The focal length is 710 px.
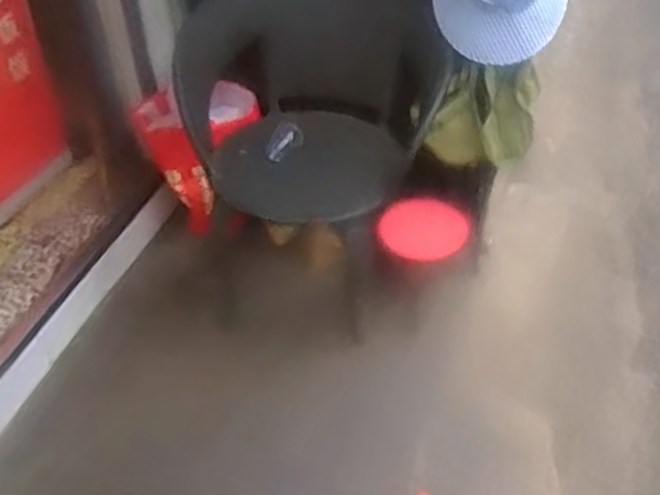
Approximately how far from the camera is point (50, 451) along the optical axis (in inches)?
57.01

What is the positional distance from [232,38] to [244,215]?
0.41m

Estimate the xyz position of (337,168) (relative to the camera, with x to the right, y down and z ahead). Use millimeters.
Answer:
(32, -196, 1727)

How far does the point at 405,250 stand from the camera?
1745 mm

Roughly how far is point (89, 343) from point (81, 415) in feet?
1.29

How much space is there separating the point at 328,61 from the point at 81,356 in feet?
2.92

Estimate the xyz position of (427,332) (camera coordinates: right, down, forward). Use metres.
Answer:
(0.248, 0.200, 1.733)

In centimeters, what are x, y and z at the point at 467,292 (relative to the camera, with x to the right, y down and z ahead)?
(36.6, 11.2, 182.7)

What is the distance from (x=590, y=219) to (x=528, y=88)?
0.70 m

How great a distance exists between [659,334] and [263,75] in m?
1.21

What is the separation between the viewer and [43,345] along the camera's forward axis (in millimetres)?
1625

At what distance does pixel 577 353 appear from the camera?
5.678ft

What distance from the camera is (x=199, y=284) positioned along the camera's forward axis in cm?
173.7

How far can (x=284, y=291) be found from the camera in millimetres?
1743

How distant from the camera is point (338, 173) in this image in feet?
5.67

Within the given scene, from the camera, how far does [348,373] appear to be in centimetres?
164.9

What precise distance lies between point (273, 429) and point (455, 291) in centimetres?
57.2

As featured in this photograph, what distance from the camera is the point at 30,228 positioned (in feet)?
6.00
